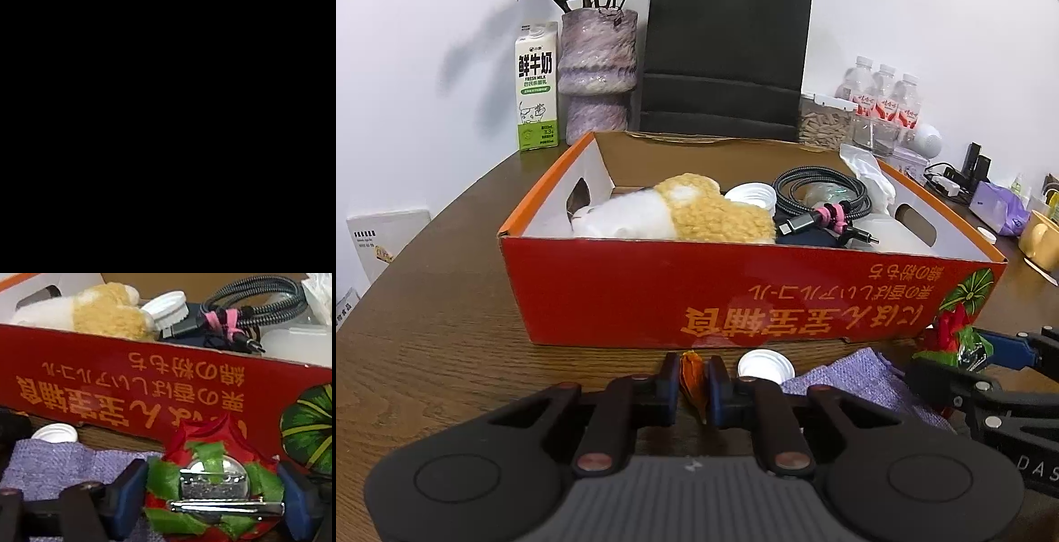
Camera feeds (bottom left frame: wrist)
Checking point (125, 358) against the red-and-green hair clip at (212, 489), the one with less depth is the red-and-green hair clip at (212, 489).
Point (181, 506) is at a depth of one hundred thirty-two millimetres.
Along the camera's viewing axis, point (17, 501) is eighty-seven millimetres out.
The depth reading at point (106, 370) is two hundred millimetres.
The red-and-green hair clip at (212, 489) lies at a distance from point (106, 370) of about ninety-six millimetres.
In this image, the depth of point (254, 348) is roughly two hundred thirty-four millimetres.
